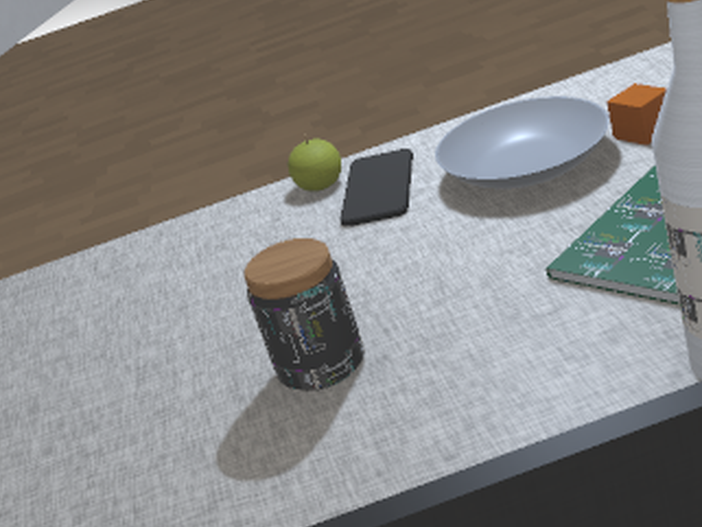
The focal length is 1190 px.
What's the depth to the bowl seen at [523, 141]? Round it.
roughly 128 centimeters

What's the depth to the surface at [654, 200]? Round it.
roughly 109 centimeters

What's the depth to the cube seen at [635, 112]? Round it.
roughly 120 centimeters

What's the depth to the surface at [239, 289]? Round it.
roughly 118 centimeters

